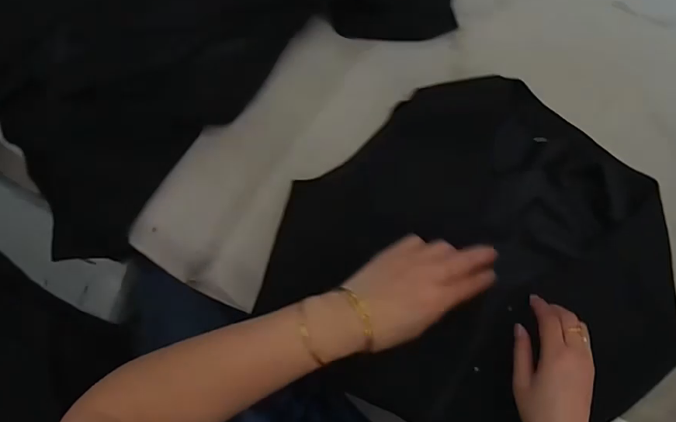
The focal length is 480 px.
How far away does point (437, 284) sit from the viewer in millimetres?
377

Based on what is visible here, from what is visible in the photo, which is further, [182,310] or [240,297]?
[182,310]

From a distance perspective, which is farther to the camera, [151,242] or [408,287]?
[151,242]

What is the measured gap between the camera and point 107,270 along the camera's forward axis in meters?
0.564

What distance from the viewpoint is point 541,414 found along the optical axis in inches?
13.40

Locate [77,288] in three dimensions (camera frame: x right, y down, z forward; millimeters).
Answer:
(-348, 90, 557)

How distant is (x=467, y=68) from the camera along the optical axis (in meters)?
0.516

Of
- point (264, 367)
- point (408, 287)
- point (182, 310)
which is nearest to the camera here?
point (264, 367)

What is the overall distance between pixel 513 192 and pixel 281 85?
0.894ft

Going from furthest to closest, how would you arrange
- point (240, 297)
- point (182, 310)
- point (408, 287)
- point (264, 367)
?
1. point (182, 310)
2. point (240, 297)
3. point (408, 287)
4. point (264, 367)

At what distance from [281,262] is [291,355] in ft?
0.410

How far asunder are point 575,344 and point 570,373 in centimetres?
3.0

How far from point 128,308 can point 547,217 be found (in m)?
0.514

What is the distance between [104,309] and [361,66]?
436mm

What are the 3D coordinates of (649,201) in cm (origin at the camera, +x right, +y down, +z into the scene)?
(34.1, -1.9, 44.6)

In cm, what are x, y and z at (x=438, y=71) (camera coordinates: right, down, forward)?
(10.9, -15.9, 51.6)

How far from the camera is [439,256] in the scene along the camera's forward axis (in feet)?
1.296

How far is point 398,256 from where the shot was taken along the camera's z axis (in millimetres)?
402

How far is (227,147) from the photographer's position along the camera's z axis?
0.499 m

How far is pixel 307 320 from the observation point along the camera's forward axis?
0.359 meters

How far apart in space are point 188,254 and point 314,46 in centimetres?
26.6

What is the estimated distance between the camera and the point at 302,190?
47.6 cm

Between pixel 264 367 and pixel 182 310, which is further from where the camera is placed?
pixel 182 310
